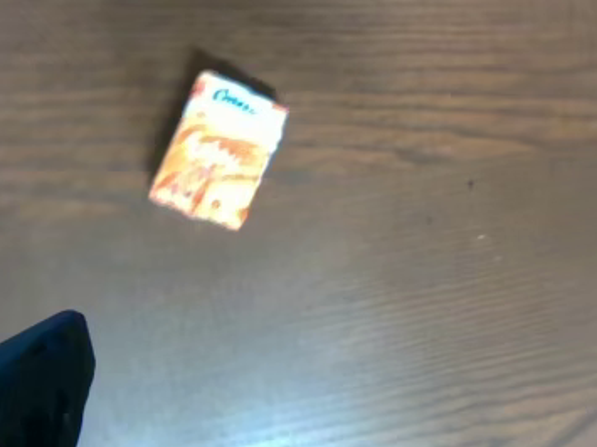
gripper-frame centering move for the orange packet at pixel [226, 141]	left 7 cm, then down 5 cm
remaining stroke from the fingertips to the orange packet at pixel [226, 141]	19 cm
